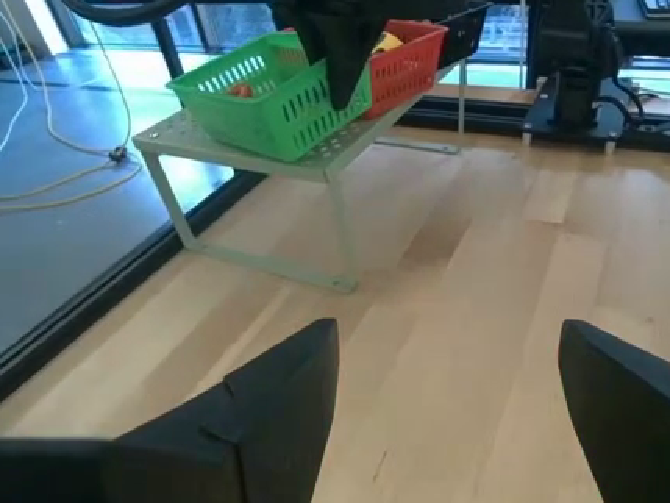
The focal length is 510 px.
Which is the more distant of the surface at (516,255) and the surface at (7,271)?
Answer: I think the surface at (7,271).
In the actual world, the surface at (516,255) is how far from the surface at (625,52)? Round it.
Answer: My estimate is 59 cm.
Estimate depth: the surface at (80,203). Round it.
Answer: The camera is 270 cm from the surface at (80,203).
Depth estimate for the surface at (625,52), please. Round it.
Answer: It's about 82 cm away.
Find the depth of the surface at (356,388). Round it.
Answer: The depth is 39 cm.
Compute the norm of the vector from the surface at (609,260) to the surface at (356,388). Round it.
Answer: roughly 27 cm
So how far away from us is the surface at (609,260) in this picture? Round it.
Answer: About 46 cm.
